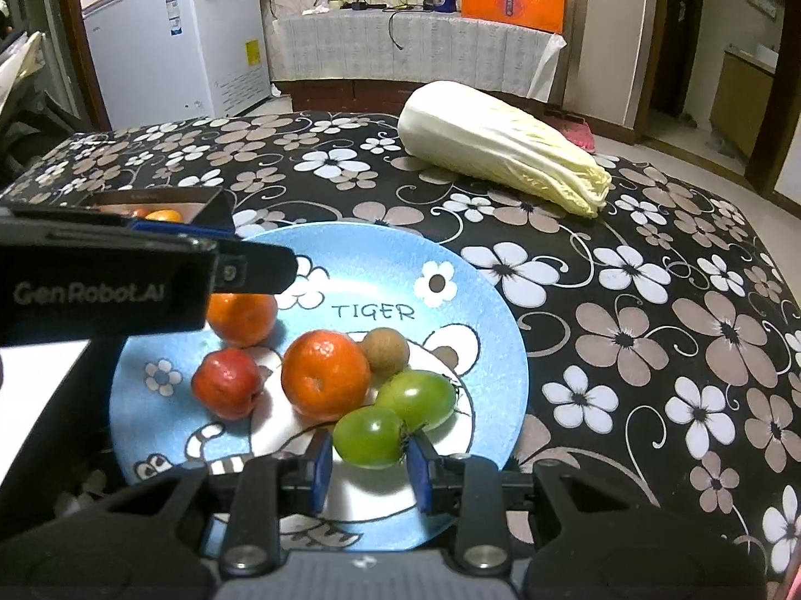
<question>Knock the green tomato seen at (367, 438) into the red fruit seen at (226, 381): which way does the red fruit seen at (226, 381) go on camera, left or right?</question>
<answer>Left.</answer>
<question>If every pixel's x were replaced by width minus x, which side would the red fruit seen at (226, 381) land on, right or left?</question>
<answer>Right.</answer>
